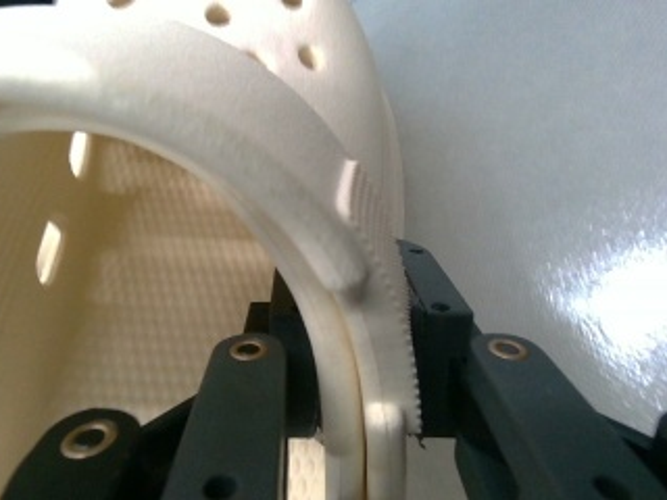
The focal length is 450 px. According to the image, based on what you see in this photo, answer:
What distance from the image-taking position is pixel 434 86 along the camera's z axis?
6.43 inches

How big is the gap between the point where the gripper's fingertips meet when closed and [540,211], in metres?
0.07

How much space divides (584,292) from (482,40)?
0.09m

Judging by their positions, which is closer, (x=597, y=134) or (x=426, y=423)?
(x=426, y=423)

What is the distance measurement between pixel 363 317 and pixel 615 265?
101 mm

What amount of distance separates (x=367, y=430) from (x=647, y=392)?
0.09 m

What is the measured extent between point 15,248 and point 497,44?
6.10 inches

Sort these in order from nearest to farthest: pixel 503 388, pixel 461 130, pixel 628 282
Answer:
pixel 503 388, pixel 628 282, pixel 461 130

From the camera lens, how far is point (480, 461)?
2.73 inches

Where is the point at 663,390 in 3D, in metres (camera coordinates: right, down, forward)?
(0.087, 0.037, 0.123)

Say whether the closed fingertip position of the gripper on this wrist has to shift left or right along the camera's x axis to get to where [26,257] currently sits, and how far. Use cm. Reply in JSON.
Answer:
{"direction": "left", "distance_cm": 7.4}

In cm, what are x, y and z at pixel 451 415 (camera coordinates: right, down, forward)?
(2.0, 2.8, 7.8)

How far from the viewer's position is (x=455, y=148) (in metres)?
0.16

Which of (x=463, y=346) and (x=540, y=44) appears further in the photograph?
(x=540, y=44)

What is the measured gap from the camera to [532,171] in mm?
145

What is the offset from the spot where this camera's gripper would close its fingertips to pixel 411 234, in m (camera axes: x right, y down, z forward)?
(0.024, -0.012, 0.044)

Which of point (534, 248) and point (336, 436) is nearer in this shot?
point (336, 436)

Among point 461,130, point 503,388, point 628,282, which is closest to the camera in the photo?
point 503,388

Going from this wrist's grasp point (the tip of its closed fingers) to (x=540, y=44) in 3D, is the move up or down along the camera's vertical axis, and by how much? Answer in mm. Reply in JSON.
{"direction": "up", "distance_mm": 73}

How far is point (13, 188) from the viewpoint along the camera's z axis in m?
0.09

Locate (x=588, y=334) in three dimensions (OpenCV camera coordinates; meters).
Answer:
(0.072, 0.024, 0.132)

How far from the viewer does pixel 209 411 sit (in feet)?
0.18

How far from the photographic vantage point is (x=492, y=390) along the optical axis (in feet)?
0.21

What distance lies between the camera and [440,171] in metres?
0.16

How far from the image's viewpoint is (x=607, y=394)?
0.12m

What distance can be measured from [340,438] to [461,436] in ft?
0.07

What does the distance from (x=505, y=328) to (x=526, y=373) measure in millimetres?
79
